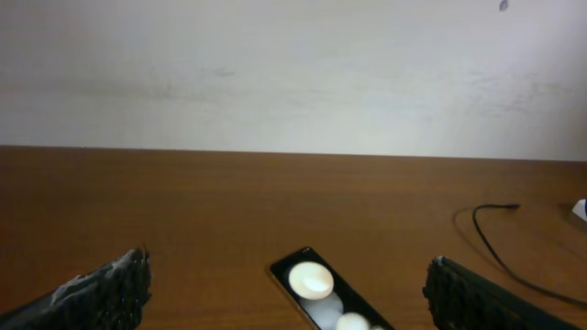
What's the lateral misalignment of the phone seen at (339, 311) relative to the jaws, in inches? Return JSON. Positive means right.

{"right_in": 2.1}

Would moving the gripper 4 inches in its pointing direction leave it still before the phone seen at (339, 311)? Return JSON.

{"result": true}

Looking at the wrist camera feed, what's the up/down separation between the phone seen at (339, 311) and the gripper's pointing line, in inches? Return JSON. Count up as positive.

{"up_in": -9.1}

